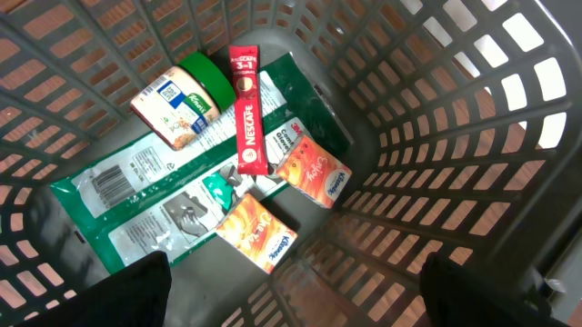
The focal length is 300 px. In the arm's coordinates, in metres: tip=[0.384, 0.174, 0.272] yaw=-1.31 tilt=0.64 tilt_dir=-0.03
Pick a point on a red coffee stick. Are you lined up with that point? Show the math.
Red coffee stick: at (253, 163)
Going straight down, the gripper lands at: (247, 226)
Gap right in the picture ≈ 0.005 m
Gap up in the picture ≈ 0.068 m
Picture right, in the arm's axes = (cos(yaw), sin(yaw)) = (cos(-1.31), sin(-1.31)) = (0.258, -0.966)
Picture up, in the arm's axes = (-sin(yaw), cos(yaw)) = (0.966, 0.258)
Move = gap right × picture right + gap up × picture up = 0.005 × (0.258, -0.966) + 0.068 × (0.966, 0.258) = (0.067, 0.013) m
Target = tip + move = (0.384, 0.174) + (0.067, 0.013) = (0.451, 0.187) m
Length of the move = √(0.067² + 0.013²) = 0.068 m
Lined up (within 0.02 m)? 0.068 ≥ 0.02, so no
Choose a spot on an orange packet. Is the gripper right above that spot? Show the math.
Orange packet: at (251, 230)
Going straight down, the gripper lands at: (247, 226)
Gap right in the picture ≈ 0.003 m
Gap up in the picture ≈ -0.004 m
Picture right, in the arm's axes = (cos(yaw), sin(yaw)) = (cos(-1.31), sin(-1.31)) = (0.258, -0.966)
Picture up, in the arm's axes = (-sin(yaw), cos(yaw)) = (0.966, 0.258)
Move = gap right × picture right + gap up × picture up = 0.003 × (0.258, -0.966) + (-0.004) × (0.966, 0.258) = (-0.003, -0.004) m
Target = tip + move = (0.384, 0.174) + (-0.003, -0.004) = (0.381, 0.170) m
Length of the move = √((-0.003)² + (-0.004)²) = 0.005 m
Lined up (within 0.02 m)? 0.005 < 0.02, so yes
